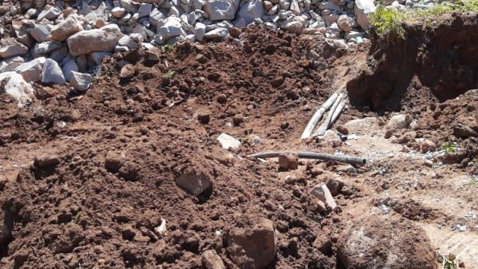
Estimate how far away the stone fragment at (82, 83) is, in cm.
721.7
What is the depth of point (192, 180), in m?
3.73
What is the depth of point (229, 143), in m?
5.79
